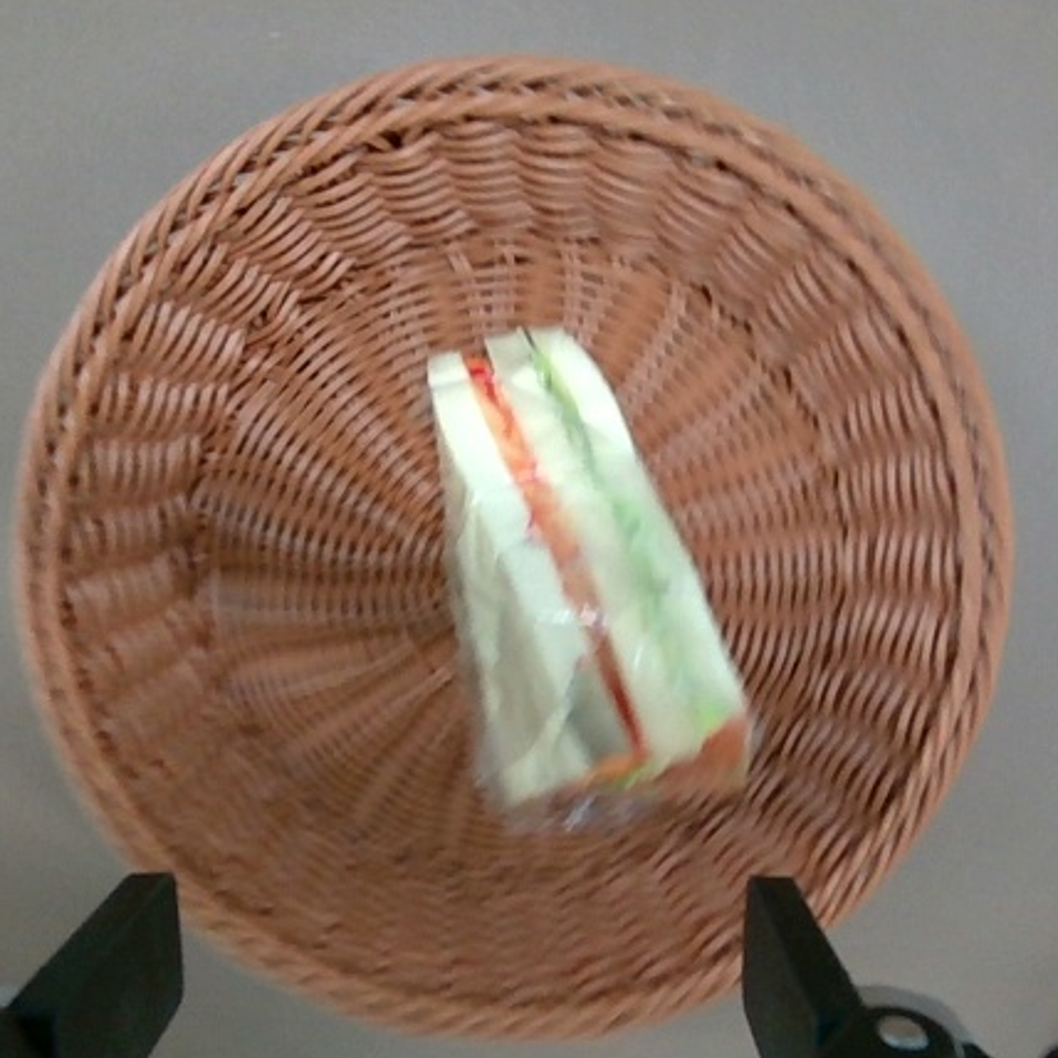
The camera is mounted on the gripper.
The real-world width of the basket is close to 11.4 inches.
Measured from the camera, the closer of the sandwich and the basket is the sandwich.
